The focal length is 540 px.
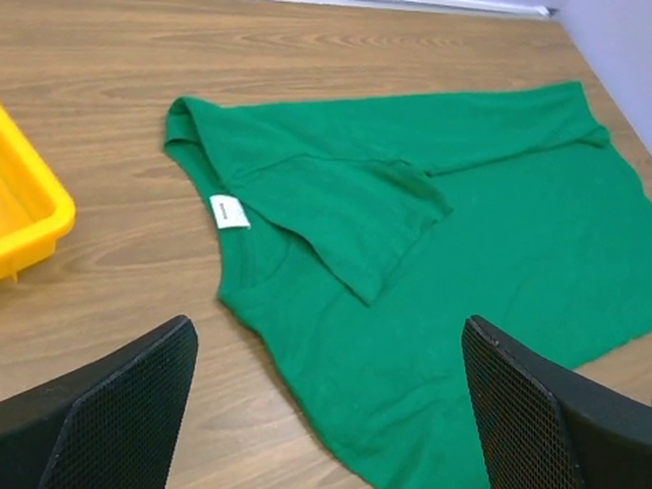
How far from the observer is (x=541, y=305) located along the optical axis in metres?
0.560

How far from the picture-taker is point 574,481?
73 millimetres

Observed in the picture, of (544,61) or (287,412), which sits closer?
(287,412)

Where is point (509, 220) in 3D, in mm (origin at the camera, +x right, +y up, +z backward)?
(212, 27, -610)

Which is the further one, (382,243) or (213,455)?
(382,243)

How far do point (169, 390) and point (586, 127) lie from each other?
785 millimetres

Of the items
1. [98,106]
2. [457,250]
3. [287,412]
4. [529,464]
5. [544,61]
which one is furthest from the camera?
[544,61]

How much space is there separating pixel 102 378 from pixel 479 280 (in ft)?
1.614

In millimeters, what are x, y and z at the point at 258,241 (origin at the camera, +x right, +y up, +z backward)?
(-58, 3, -474)

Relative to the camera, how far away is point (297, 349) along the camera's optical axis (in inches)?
17.19

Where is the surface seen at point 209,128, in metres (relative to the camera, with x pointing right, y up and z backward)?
(-0.106, 0.105, -0.497)

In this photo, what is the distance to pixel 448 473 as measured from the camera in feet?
1.410

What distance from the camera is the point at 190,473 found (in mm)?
369

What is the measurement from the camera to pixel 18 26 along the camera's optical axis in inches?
19.74

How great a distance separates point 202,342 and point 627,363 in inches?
17.99

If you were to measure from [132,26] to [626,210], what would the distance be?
0.646m

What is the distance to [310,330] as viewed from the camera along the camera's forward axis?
17.71 inches

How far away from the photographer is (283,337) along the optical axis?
437 mm

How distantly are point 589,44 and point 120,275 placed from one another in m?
0.861

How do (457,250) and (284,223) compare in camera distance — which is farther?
(457,250)

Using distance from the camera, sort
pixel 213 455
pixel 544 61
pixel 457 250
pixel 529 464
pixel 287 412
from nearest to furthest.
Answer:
pixel 529 464 < pixel 213 455 < pixel 287 412 < pixel 457 250 < pixel 544 61

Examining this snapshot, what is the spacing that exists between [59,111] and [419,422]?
40.6 centimetres

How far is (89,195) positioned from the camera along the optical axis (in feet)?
1.456
